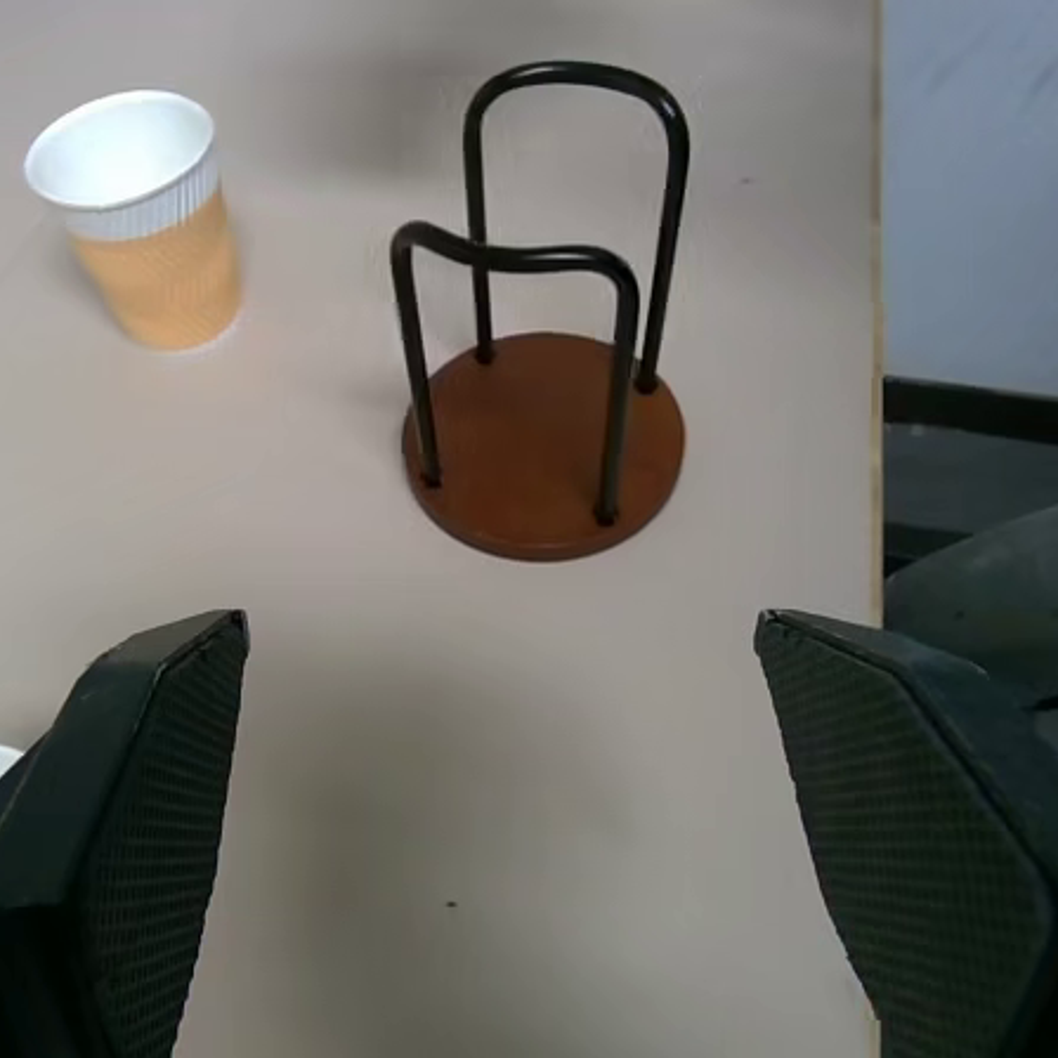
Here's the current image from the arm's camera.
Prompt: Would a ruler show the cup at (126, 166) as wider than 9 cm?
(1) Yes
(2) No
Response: 2

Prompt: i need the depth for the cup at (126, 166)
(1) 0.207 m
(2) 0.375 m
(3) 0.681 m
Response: 2

